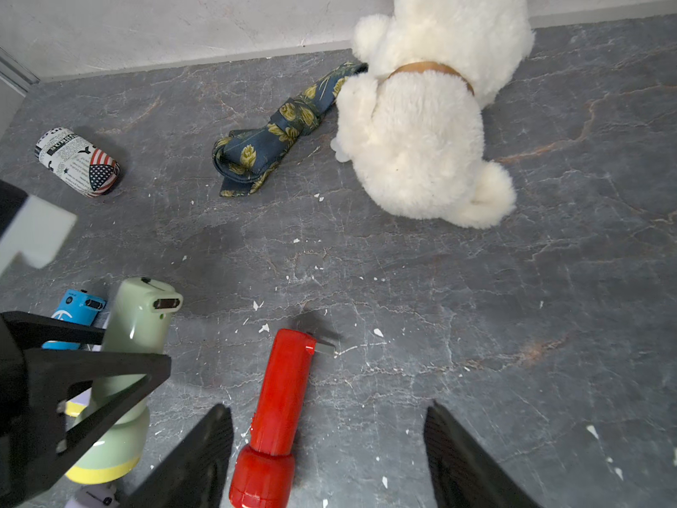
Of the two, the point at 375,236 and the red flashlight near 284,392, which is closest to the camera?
the red flashlight near 284,392
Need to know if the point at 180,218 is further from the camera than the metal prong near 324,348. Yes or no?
yes
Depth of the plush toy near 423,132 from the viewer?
19.8 centimetres
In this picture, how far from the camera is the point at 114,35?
45.3 centimetres
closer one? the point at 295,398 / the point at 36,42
the point at 295,398
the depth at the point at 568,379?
21.6 centimetres
